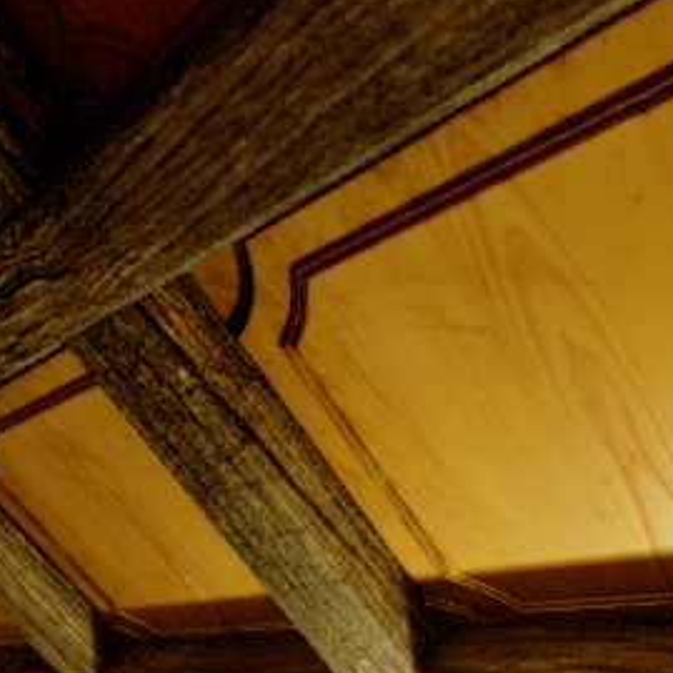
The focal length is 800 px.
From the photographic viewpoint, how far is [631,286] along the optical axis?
2.76 ft

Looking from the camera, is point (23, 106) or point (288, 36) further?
point (23, 106)

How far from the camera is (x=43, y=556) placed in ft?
5.36

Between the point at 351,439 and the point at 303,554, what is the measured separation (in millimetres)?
170

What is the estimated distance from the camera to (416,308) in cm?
94

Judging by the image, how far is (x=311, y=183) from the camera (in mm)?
756

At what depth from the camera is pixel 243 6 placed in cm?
70

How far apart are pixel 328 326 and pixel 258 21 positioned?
0.38m

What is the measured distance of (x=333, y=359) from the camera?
3.35 feet

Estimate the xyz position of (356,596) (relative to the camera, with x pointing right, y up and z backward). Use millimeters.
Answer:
(28, -365, -1098)

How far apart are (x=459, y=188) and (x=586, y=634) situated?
2.03 ft

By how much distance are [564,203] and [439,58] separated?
0.22 meters

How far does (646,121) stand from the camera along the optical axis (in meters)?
0.76

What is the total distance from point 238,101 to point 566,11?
0.85 ft

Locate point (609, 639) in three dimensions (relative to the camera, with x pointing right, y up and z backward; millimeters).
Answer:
(347, -395, -1057)

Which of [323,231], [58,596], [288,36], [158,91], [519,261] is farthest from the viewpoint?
[58,596]

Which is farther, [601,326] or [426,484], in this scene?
[426,484]

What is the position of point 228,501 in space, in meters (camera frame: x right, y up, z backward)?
(-0.15, -0.23, -1.07)

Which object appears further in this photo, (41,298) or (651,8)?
(41,298)

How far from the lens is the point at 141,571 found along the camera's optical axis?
59.0 inches

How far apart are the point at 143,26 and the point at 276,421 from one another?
0.49m

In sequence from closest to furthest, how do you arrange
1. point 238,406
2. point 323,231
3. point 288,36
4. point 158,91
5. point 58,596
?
point 288,36
point 158,91
point 323,231
point 238,406
point 58,596

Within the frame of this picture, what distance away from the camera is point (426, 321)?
94cm
